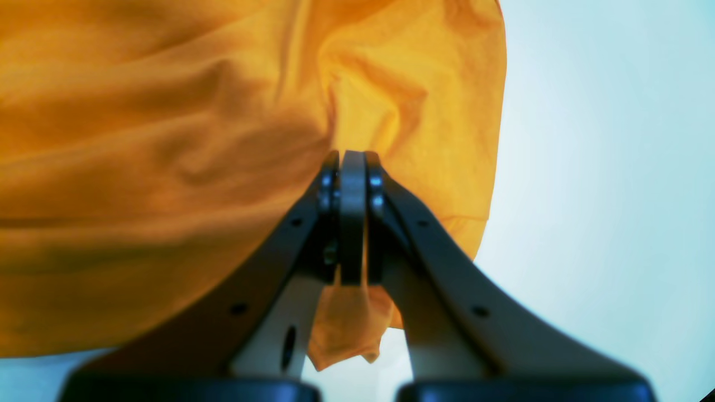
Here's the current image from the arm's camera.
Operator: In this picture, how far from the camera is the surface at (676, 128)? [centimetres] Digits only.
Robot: 22.6
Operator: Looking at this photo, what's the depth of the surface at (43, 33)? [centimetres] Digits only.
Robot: 14.5
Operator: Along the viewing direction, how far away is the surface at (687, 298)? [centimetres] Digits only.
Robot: 23.6
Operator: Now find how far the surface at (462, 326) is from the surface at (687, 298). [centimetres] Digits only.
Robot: 30.8
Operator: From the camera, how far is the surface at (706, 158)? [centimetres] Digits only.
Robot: 23.3
